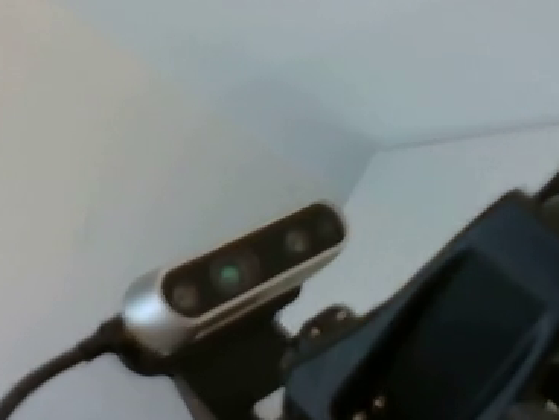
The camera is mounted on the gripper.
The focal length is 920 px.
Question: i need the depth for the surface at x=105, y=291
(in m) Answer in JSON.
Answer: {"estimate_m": 1.2}

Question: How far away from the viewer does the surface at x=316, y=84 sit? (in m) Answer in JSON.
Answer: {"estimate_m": 1.1}

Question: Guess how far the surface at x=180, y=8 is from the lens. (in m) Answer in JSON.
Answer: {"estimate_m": 1.1}

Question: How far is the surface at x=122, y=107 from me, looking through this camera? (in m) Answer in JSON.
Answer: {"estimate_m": 1.2}

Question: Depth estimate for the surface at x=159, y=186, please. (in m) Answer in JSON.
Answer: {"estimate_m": 1.3}

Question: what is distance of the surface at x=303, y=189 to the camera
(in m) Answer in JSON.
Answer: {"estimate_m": 1.3}

